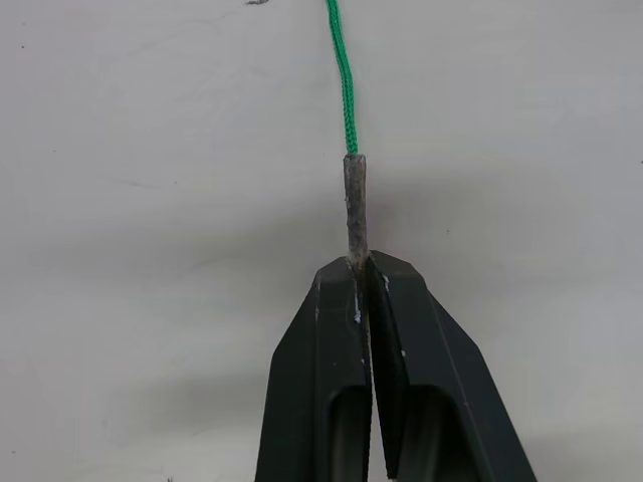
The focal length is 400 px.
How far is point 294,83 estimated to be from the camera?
104 mm

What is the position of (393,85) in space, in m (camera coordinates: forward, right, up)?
(0.103, 0.019, 0.040)

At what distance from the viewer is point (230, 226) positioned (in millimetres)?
102

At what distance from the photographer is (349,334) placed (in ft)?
0.21

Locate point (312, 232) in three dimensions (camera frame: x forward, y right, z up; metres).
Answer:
(0.101, -0.002, 0.001)

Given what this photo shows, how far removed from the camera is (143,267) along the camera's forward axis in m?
0.10

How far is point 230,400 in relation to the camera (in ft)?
0.33

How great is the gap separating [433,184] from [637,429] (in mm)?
82

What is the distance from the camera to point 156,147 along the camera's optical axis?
0.338ft

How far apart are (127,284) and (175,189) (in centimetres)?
2.8

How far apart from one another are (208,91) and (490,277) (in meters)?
0.09

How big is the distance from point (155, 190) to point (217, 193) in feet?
0.05

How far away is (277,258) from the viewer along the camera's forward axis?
0.10m

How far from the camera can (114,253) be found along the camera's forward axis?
0.332 feet

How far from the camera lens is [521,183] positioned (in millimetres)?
104

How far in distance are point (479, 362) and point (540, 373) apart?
4.9 centimetres

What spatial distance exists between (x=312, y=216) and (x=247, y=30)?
0.05 m

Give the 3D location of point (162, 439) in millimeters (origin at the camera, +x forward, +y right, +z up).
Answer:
(99, -40, -51)
